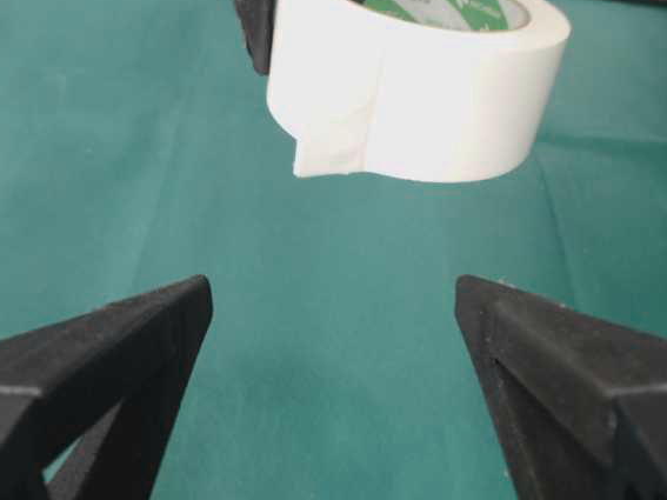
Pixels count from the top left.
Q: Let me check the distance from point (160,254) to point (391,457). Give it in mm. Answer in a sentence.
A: It comes to 171 mm.
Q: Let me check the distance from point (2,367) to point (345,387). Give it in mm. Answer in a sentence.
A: It comes to 285 mm.
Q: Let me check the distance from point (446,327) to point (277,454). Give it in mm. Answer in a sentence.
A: It comes to 116 mm.
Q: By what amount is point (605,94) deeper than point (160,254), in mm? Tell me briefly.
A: Estimated 176 mm.
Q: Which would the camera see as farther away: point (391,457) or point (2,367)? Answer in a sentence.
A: That would be point (391,457).
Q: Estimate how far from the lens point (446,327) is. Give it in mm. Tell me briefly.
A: Estimated at 400 mm.
